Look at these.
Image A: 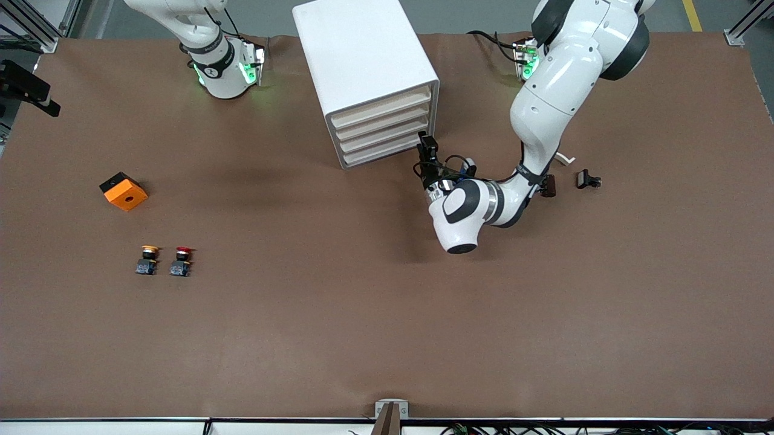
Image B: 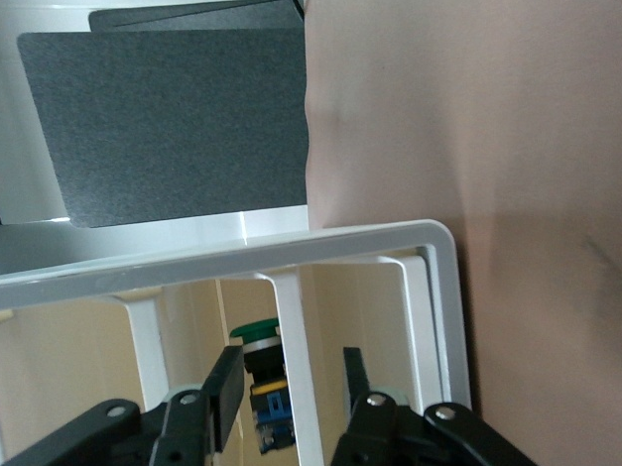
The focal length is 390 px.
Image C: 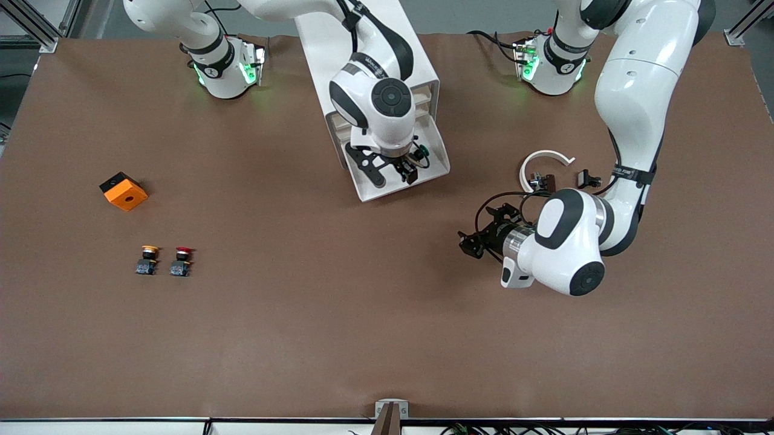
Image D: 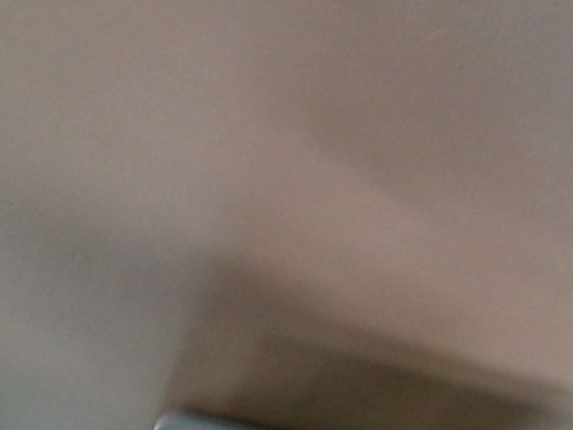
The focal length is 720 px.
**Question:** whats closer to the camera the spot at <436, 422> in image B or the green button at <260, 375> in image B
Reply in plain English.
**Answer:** Looks like the spot at <436, 422> in image B.

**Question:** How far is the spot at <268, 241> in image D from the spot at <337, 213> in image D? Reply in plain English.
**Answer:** It comes to 0.039 metres.

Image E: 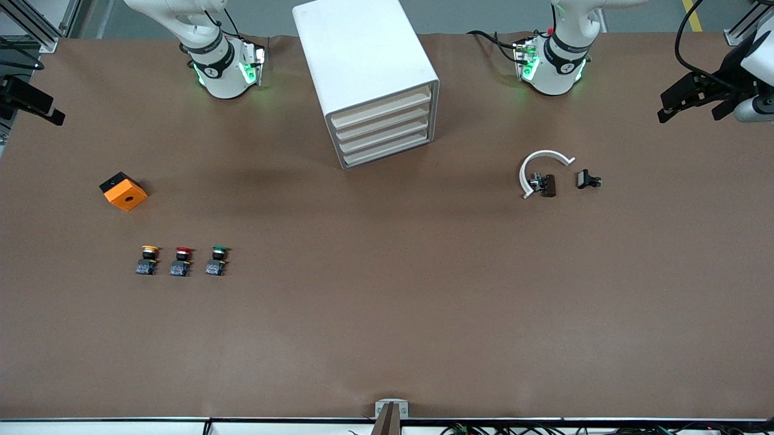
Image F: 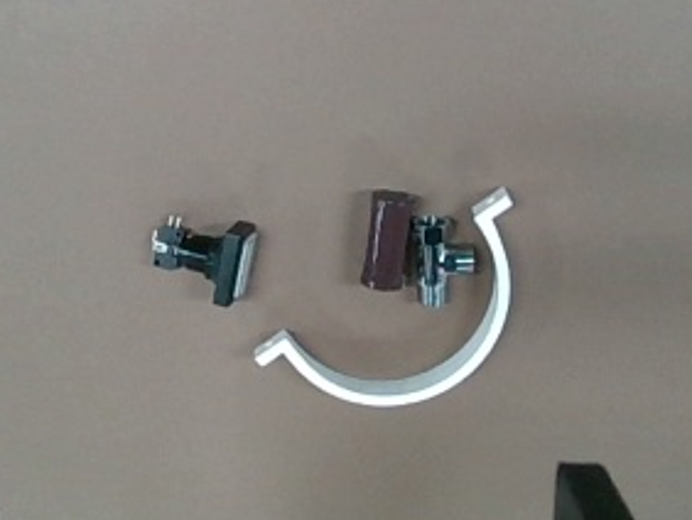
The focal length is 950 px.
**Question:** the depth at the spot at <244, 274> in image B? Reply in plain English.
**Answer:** It's about 0.171 metres away.

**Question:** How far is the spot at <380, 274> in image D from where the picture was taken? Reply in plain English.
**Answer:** That's 0.332 metres.

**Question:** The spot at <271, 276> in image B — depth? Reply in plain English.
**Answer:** Depth: 0.177 metres.

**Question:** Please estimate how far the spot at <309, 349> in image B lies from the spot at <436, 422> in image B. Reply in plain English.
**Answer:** 0.092 metres

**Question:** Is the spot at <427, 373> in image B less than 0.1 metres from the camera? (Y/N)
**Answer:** N

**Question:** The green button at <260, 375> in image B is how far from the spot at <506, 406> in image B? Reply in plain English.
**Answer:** I'd say 0.140 metres.

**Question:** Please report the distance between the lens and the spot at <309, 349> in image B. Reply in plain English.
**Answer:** 0.189 metres or so.

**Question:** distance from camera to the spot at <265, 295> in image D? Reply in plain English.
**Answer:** Close to 0.362 metres.

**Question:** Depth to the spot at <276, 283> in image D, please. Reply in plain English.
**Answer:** It's 0.351 metres away.

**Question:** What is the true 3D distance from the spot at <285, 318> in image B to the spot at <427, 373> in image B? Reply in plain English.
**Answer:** Looks like 0.082 metres.

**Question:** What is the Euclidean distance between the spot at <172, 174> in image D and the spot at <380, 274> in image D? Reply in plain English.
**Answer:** I get 0.105 metres.

